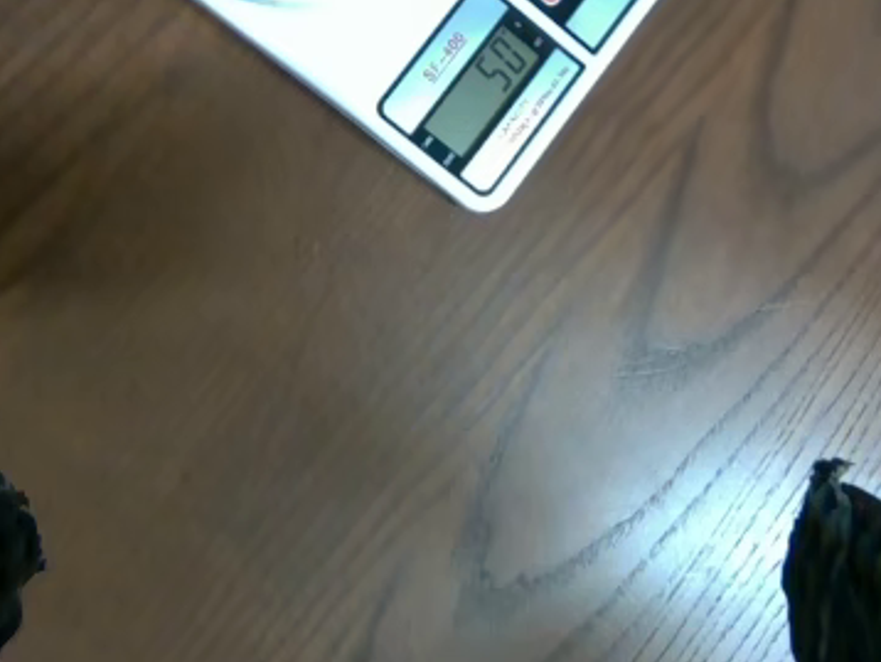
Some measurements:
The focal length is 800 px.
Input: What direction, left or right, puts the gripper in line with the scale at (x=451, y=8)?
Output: right
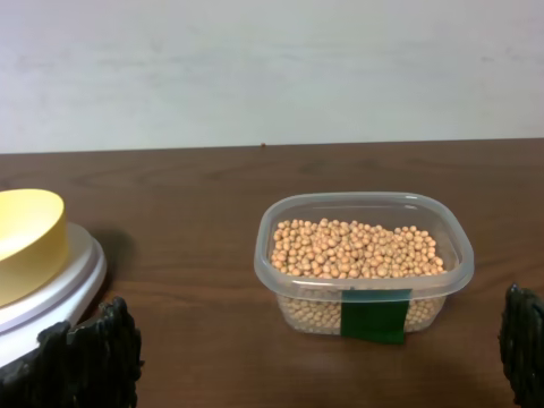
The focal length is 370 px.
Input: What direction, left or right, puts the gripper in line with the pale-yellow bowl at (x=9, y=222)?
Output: left
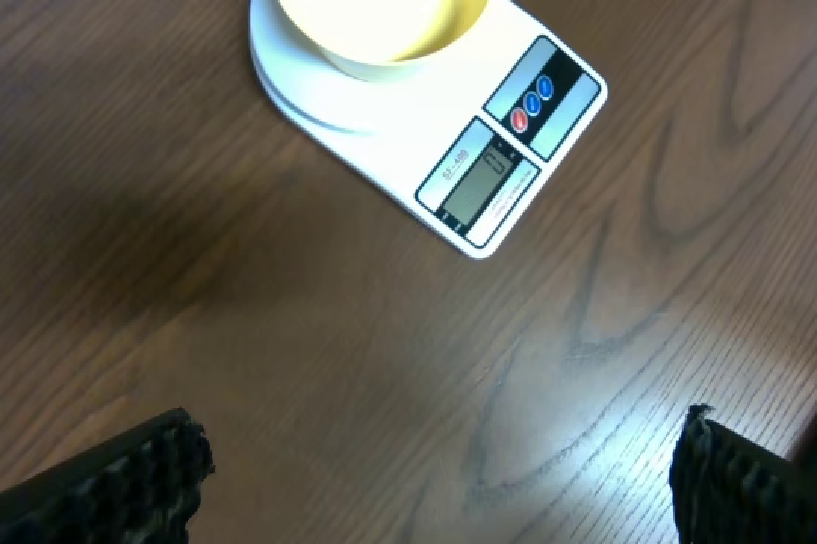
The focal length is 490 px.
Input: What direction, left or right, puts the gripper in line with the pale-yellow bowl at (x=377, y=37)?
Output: left
